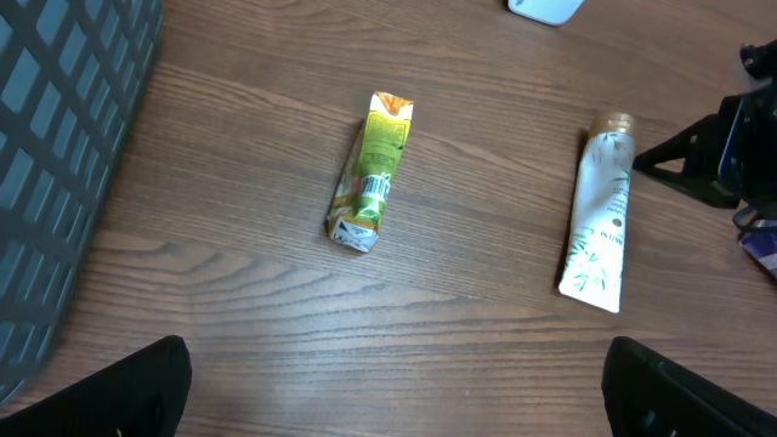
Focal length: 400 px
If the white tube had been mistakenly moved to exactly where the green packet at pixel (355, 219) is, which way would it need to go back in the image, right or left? Right
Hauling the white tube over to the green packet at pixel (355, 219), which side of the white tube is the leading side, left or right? Left
